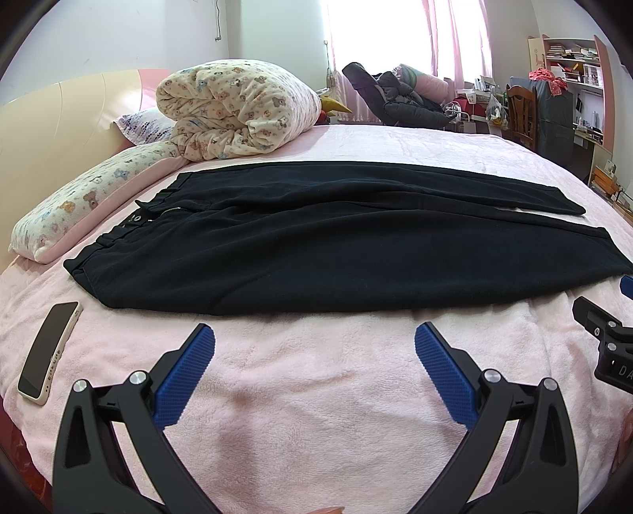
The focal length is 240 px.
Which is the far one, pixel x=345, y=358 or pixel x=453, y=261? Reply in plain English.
For pixel x=345, y=358 versus pixel x=453, y=261, the deeper object is pixel x=453, y=261.
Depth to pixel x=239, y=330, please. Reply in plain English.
The distance from the camera to pixel x=239, y=330 is 0.163 m.
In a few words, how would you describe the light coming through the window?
Very bright and overexposed
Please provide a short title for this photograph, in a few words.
Black trousers laid on a bed
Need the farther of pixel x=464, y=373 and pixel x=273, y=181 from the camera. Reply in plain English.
In this photo, of pixel x=464, y=373 and pixel x=273, y=181, the more distant one is pixel x=273, y=181.
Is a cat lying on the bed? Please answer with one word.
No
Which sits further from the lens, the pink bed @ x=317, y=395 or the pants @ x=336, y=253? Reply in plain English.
Of the pants @ x=336, y=253 and the pink bed @ x=317, y=395, the one farther from the camera is the pants.
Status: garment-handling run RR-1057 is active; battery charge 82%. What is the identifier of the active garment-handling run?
The active garment-handling run is RR-1057.
